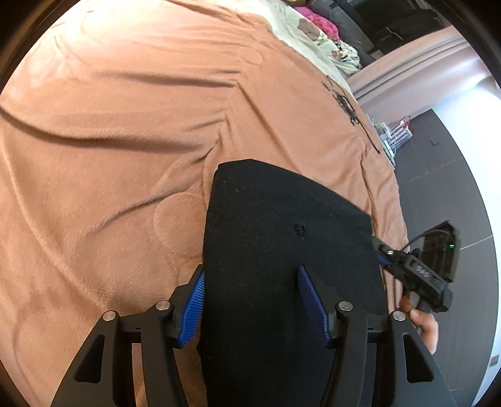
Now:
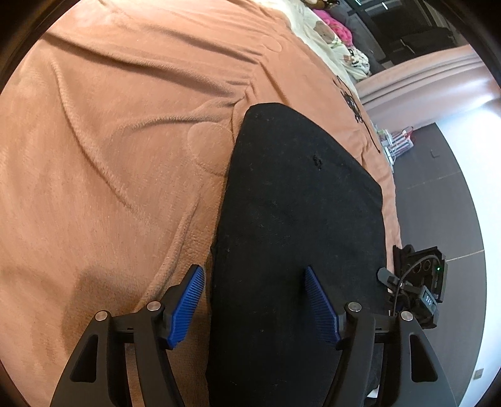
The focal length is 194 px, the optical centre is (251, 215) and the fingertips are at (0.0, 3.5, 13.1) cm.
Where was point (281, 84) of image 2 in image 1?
[263, 107]
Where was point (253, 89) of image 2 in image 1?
[228, 125]
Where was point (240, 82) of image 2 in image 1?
[213, 120]
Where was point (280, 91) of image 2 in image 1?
[262, 117]
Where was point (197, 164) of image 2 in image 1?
[169, 253]
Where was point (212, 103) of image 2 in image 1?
[176, 166]
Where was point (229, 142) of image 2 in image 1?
[201, 213]
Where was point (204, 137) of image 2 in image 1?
[172, 218]
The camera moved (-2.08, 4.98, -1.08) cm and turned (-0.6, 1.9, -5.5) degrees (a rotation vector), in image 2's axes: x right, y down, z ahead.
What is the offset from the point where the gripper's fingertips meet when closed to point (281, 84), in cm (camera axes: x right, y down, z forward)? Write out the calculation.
In image 1: (263, 107)
Lens distortion: too large to triangulate
Depth: about 21.6 cm
Right of the camera: about 4.1 cm
Down from the camera: about -17.7 cm
From the fingertips = (right, down, depth) - fingertips = (4.1, -17.7, 21.6) - (0.0, 3.5, 13.1) = (4.1, -21.2, 8.5) cm
Would closing now pinch that exact spot? no
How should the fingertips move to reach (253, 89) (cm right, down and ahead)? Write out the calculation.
In image 1: (228, 125)
Lens distortion: too large to triangulate
Depth: about 17.7 cm
Right of the camera: about 0.2 cm
Down from the camera: about -13.7 cm
From the fingertips = (right, down, depth) - fingertips = (0.2, -13.7, 17.7) - (0.0, 3.5, 13.1) = (0.2, -17.2, 4.6) cm
Would closing now pinch that exact spot? no
